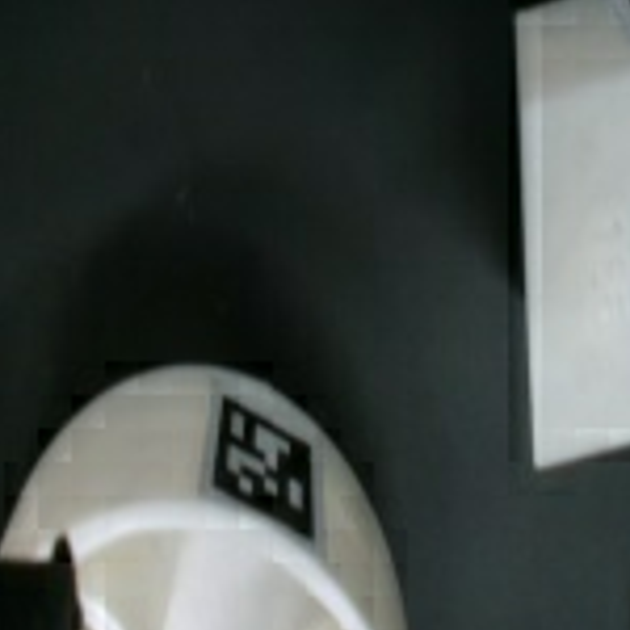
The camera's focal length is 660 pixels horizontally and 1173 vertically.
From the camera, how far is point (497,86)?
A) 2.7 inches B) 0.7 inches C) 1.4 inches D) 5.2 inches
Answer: D
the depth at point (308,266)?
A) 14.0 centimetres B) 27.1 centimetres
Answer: A
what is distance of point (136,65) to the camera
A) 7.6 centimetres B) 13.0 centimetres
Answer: B
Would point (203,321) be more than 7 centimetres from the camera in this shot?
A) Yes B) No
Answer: A
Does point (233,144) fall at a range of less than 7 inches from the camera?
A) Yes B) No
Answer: A
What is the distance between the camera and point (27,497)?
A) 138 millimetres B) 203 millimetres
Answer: A
